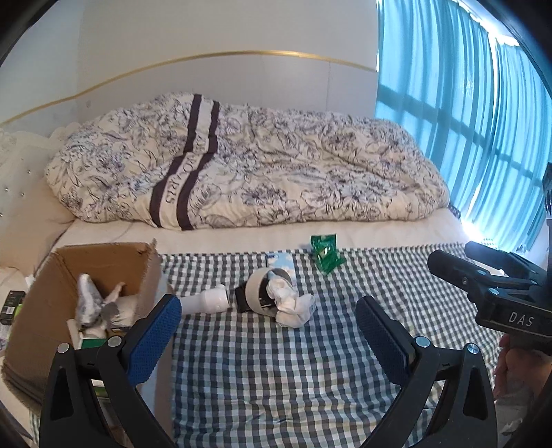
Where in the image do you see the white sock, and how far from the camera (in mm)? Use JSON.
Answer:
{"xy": [293, 305], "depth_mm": 319}

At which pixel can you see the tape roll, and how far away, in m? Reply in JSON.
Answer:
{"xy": [257, 291], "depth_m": 0.310}

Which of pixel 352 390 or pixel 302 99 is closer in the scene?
pixel 352 390

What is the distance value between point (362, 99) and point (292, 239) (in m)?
1.117

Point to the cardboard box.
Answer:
[69, 307]

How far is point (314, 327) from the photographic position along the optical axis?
1.062 feet

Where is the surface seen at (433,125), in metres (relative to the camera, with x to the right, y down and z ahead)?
(1.292, -0.864, 1.098)

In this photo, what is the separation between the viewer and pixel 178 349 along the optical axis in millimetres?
282

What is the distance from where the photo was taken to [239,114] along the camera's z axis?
0.822 m

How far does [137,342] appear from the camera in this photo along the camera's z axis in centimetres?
6.5

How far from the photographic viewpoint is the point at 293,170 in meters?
0.639

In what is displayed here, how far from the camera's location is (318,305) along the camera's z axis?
360mm

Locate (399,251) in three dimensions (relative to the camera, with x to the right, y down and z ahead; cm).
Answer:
(32.8, 3.7, 45.6)

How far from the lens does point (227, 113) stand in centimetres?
79.7

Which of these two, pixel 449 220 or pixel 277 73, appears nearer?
pixel 449 220

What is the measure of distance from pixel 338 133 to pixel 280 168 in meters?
0.294

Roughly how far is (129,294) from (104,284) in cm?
5.4

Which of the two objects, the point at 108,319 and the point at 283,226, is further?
the point at 283,226

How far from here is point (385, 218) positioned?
0.554 meters

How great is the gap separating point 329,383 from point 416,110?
5.567 ft
